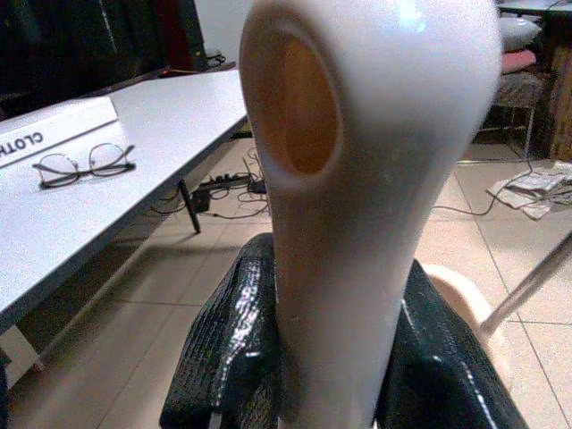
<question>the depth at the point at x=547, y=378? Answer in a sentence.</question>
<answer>Measured from the camera, the point at x=547, y=378 is 821 millimetres away.</answer>
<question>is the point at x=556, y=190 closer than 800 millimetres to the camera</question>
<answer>no</answer>
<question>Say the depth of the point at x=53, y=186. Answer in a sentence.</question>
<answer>The point at x=53, y=186 appears at a camera distance of 513 millimetres.</answer>
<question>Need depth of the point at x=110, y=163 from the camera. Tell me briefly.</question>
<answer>The depth at the point at x=110, y=163 is 556 millimetres.</answer>
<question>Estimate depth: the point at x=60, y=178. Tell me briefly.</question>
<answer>The point at x=60, y=178 is at a depth of 532 millimetres.</answer>
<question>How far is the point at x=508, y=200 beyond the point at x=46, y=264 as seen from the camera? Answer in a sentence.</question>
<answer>Along the depth axis, the point at x=508, y=200 lies beyond the point at x=46, y=264 by 1032 millimetres.</answer>
